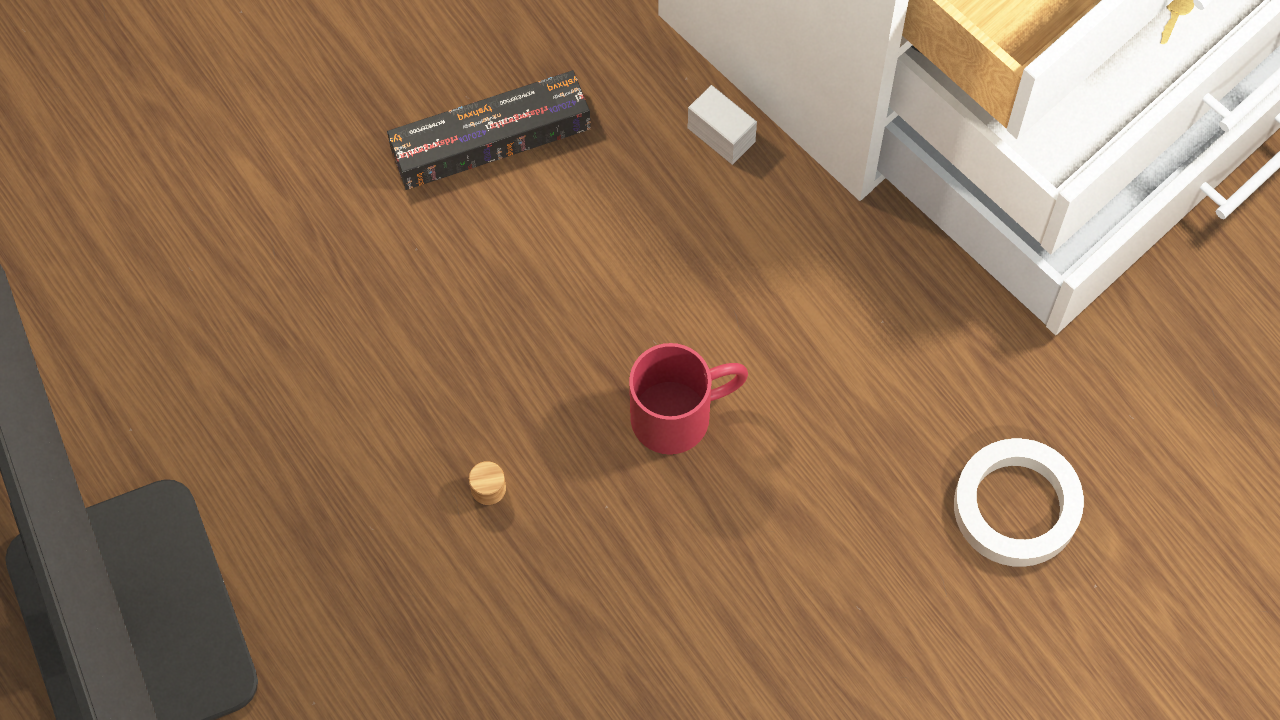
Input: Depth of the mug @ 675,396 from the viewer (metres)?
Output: 2.20
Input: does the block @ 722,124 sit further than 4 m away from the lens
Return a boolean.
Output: False
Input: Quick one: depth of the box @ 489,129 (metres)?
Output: 2.26
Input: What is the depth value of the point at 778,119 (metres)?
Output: 2.29
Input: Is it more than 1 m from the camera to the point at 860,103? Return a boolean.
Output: True
